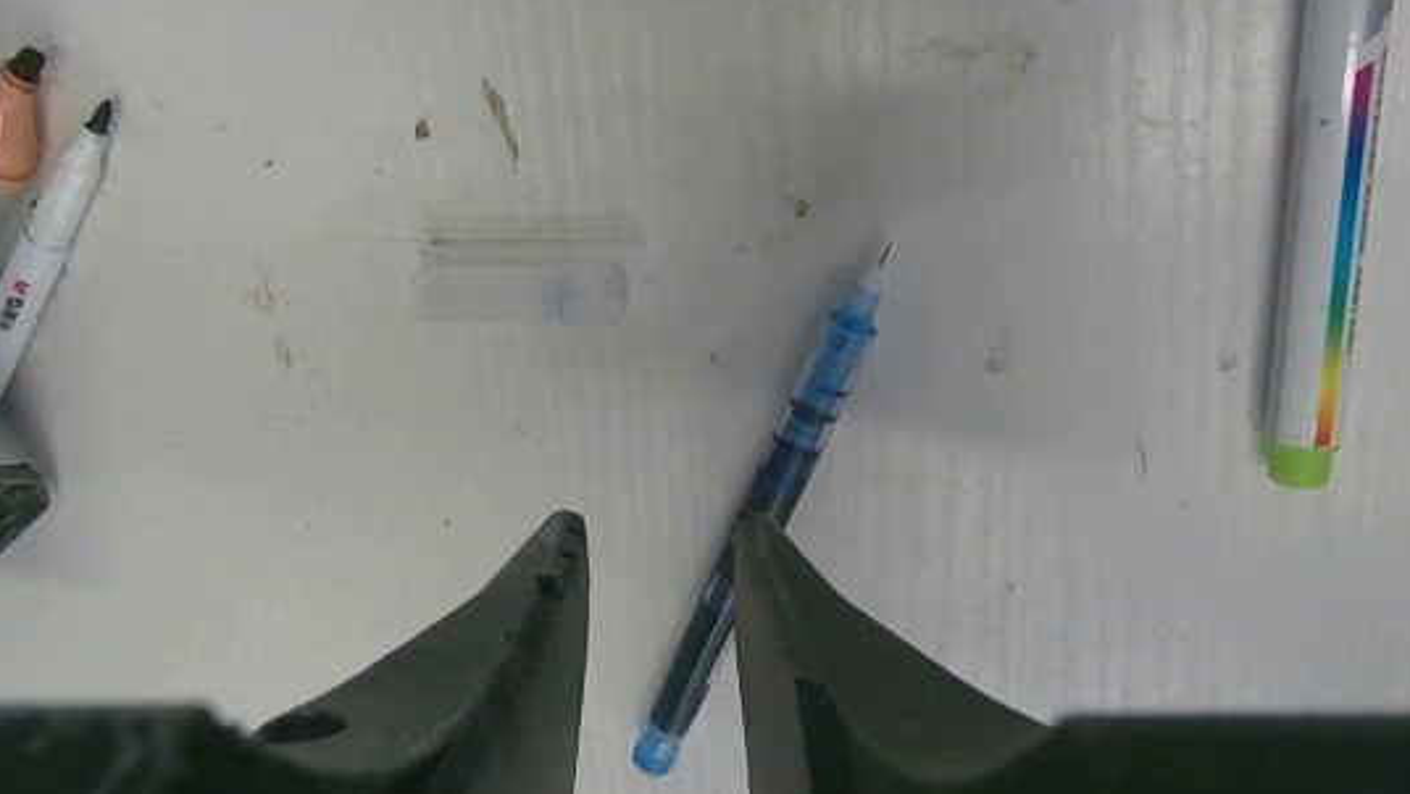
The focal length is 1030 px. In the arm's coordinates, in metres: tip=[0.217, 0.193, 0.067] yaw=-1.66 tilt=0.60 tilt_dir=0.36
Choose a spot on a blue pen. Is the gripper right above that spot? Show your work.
Blue pen: at (816, 408)
Where the gripper would land: (739, 426)
Gap right in the picture ~ 0.015 m
Gap up in the picture ~ 0.007 m
Picture right, in the arm's axes = (cos(yaw), sin(yaw)) = (cos(-1.66), sin(-1.66)) = (-0.089, -0.996)
Picture up, in the arm's axes = (-sin(yaw), cos(yaw)) = (0.996, -0.089)
Move = gap right * picture right + gap up * picture up = 0.015 * (-0.089, -0.996) + 0.007 * (0.996, -0.089) = (0.006, -0.016) m
Goal = tip + move = (0.217, 0.193) + (0.006, -0.016) = (0.223, 0.177) m
Distance to move = sqrt(0.006**2 + (-0.016)**2) = 0.017 m
Lined up (within 0.02 m)? 0.017 < 0.02, so yes
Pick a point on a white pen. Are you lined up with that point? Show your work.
White pen: at (40, 258)
Where the gripper would land: (739, 426)
Gap right in the picture ~ -0.160 m
Gap up in the picture ~ 0.023 m
Picture right, in the arm's axes = (cos(yaw), sin(yaw)) = (cos(-1.66), sin(-1.66)) = (-0.089, -0.996)
Picture up, in the arm's axes = (-sin(yaw), cos(yaw)) = (0.996, -0.089)
Move = gap right * picture right + gap up * picture up = -0.160 * (-0.089, -0.996) + 0.023 * (0.996, -0.089) = (0.037, 0.157) m
Goal = tip + move = (0.217, 0.193) + (0.037, 0.157) = (0.254, 0.350) m
Distance to move = sqrt(0.037**2 + 0.157**2) = 0.161 m
Lined up (within 0.02 m)? 0.161 >= 0.02, so no
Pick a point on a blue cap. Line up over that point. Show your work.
Blue cap: at (658, 750)
Where the gripper would land: (739, 426)
Gap right in the picture ~ -0.015 m
Gap up in the picture ~ -0.074 m
Picture right, in the arm's axes = (cos(yaw), sin(yaw)) = (cos(-1.66), sin(-1.66)) = (-0.089, -0.996)
Picture up, in the arm's axes = (-sin(yaw), cos(yaw)) = (0.996, -0.089)
Move = gap right * picture right + gap up * picture up = -0.015 * (-0.089, -0.996) + (-0.074) * (0.996, -0.089) = (-0.072, 0.022) m
Goal = tip + move = (0.217, 0.193) + (-0.072, 0.022) = (0.145, 0.215) m
Distance to move = sqrt((-0.072)**2 + 0.022**2) = 0.075 m
Already lined up (within 0.02 m)? 0.075 >= 0.02, so no
